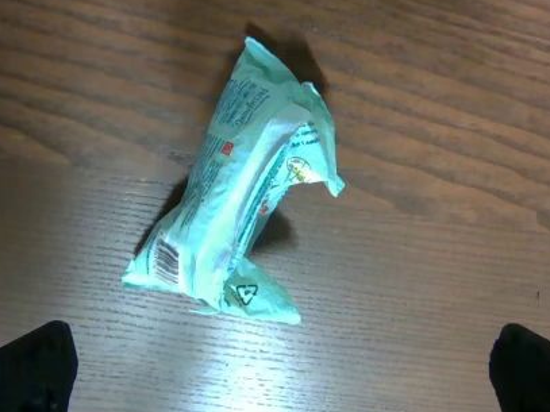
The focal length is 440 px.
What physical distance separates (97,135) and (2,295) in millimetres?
95

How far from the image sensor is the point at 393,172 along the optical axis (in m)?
0.220

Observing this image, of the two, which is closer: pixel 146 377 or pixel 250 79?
pixel 250 79

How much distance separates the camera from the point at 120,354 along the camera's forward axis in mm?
234

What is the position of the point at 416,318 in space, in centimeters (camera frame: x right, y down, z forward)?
(7.8, 6.2, 24.2)

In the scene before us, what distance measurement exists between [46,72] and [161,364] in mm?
156

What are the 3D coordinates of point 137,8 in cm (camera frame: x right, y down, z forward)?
(-6.1, -8.8, 19.2)

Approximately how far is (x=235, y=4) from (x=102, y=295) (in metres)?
0.156

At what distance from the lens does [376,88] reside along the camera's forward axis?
20.9 cm

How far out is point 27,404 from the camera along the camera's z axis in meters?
0.084

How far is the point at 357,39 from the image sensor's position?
20.3 centimetres

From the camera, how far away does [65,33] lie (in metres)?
0.192

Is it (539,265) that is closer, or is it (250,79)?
(250,79)

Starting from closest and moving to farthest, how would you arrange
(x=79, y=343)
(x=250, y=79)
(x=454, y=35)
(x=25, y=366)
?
(x=25, y=366), (x=250, y=79), (x=454, y=35), (x=79, y=343)

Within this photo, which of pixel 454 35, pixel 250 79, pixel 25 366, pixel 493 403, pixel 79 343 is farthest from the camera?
pixel 493 403

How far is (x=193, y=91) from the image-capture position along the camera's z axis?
7.98 inches

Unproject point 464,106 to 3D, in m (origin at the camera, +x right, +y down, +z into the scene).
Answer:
(0.094, -0.050, 0.215)

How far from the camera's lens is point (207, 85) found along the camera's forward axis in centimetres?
20.2

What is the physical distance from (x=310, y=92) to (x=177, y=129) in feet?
0.215

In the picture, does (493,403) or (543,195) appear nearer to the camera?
(543,195)

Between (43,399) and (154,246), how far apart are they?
10.1 centimetres

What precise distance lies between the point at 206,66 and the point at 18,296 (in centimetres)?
14.7

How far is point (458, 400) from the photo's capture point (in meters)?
0.259
